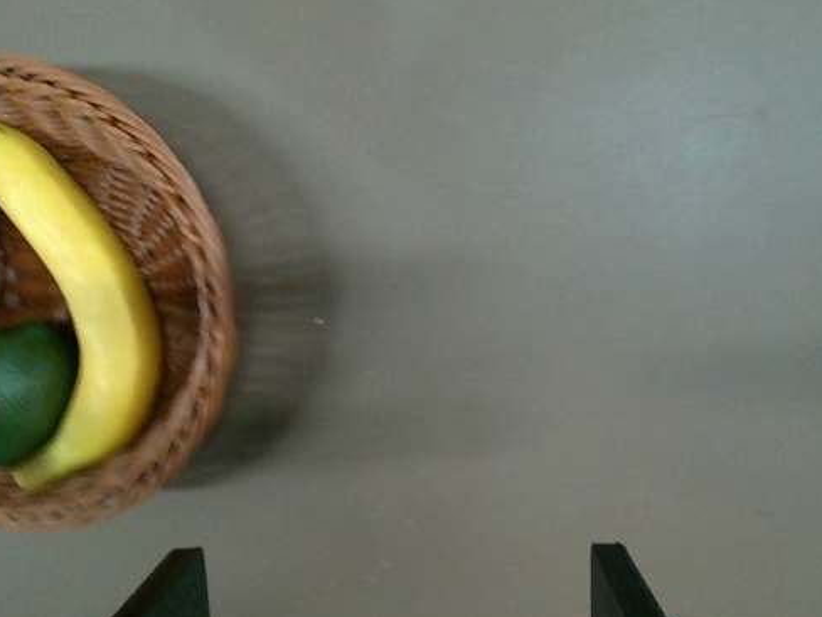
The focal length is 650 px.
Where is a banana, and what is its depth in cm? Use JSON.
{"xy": [83, 300], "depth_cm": 33.1}
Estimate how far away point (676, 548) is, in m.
0.391
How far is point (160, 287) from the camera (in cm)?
36.4
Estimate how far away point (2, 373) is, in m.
0.326
